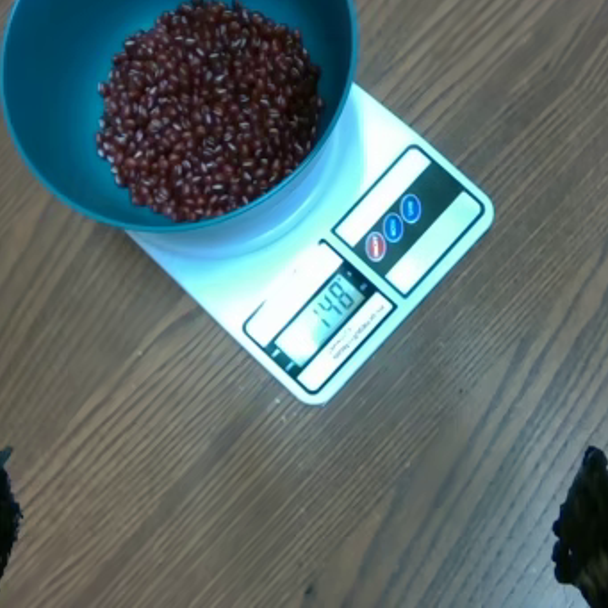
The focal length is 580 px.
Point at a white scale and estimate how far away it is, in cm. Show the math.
Position in the image: (314, 271)
Endpoints: (221, 325), (409, 128)
Apparent span = √((409 - 221)² + (325 - 128)²) = 272 px
Actual span ≈ 15.3 cm
Depth = focal length · actual span / apparent span = 580 · 15.3 / 272 = 32.6 cm
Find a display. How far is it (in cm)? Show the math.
Position in the image: (337, 302)
Endpoints: (288, 355), (352, 283)
Apparent span = √((352 - 288)² + (355 - 283)²) = 96 px
Actual span ≈ 5.3 cm
Depth = focal length · actual span / apparent span = 580 · 5.3 / 96 = 32.0 cm
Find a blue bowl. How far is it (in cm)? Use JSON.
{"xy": [88, 4], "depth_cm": 30.3}
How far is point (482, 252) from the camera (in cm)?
33.1
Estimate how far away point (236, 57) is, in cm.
31.0
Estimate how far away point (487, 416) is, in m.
0.317
